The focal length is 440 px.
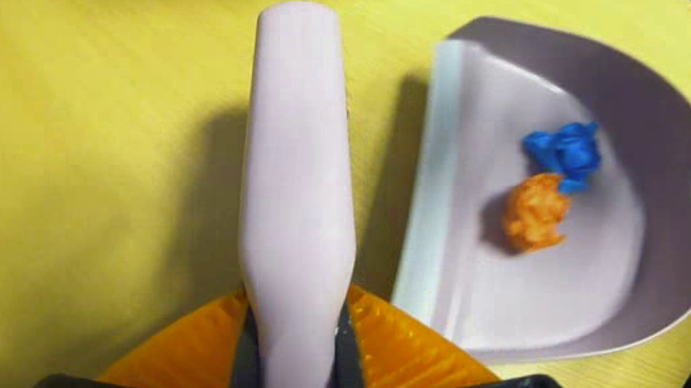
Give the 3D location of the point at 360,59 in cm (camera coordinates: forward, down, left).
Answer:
(26.3, -9.7, -1.1)

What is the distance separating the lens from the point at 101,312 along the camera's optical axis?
0.180 metres

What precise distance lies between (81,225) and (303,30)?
160 millimetres

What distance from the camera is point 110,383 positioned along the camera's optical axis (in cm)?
7.8

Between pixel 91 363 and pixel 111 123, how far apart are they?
15.2 centimetres

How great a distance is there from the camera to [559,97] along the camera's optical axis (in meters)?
0.256

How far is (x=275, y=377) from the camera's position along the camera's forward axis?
106 millimetres

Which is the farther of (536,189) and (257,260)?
(536,189)

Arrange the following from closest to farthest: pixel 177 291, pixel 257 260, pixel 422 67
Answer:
pixel 257 260 < pixel 177 291 < pixel 422 67

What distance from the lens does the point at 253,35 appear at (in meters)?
0.257

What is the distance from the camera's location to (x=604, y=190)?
23.9 centimetres

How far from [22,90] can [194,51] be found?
0.122m

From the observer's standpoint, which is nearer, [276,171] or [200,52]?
[276,171]

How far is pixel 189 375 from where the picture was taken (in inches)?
3.71

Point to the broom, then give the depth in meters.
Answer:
(297, 170), 0.121 meters

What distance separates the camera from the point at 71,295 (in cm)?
17.9

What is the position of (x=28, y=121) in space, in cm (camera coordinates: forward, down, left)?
(20.4, -3.9, 19.0)
